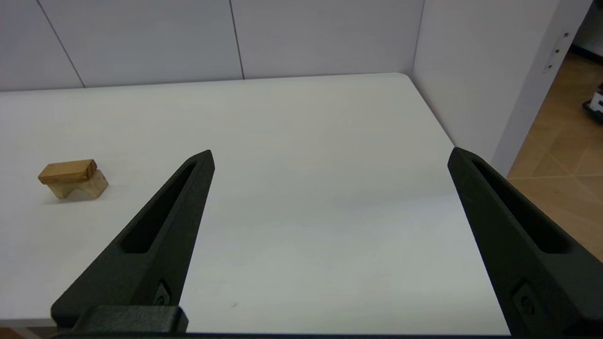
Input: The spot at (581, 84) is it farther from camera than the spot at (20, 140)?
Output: yes
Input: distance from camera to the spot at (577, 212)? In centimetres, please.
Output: 120.0
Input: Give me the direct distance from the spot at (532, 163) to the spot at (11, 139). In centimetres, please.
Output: 185.5
